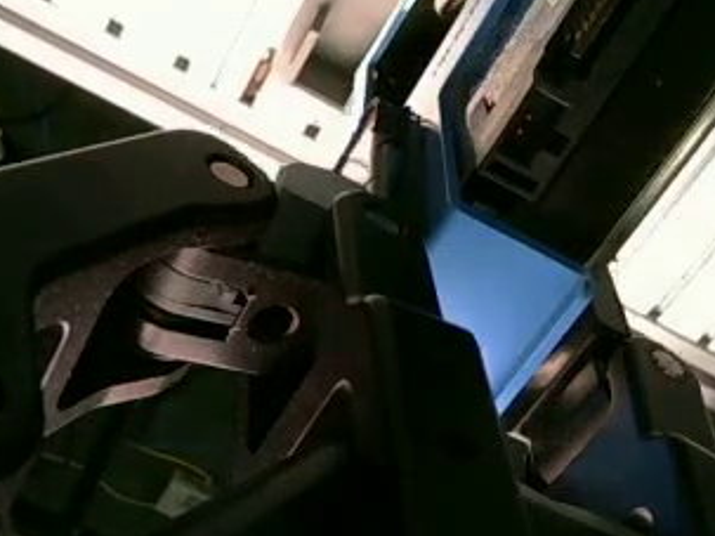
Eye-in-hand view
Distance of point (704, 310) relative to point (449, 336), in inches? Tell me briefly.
Best guess: 20.2 in.
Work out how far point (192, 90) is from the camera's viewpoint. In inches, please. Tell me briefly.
About 20.5 in.
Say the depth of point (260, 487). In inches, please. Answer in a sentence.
Point (260, 487) sits about 3.1 in away.
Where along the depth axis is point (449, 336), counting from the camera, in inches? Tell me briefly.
Estimated at 3.8 in.
